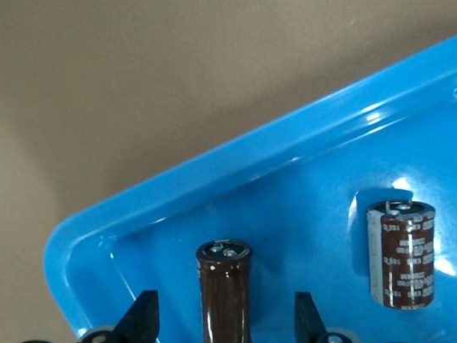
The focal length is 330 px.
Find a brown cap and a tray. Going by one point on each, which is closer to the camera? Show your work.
Brown cap: pixel (225, 298), depth ≈ 16.8 cm
Tray: pixel (252, 156), depth ≈ 14.5 cm
Depths: 14.5 < 16.8
Closer: tray
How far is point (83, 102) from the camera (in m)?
0.186
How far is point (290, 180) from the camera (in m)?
0.176
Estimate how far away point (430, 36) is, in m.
0.152
